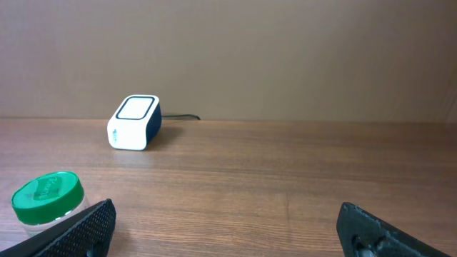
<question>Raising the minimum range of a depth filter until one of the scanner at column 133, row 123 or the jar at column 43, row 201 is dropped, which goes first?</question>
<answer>the jar</answer>
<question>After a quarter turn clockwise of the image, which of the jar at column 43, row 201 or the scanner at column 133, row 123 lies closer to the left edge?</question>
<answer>the jar</answer>
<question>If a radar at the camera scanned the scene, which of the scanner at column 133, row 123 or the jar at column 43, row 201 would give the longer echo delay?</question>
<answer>the scanner</answer>
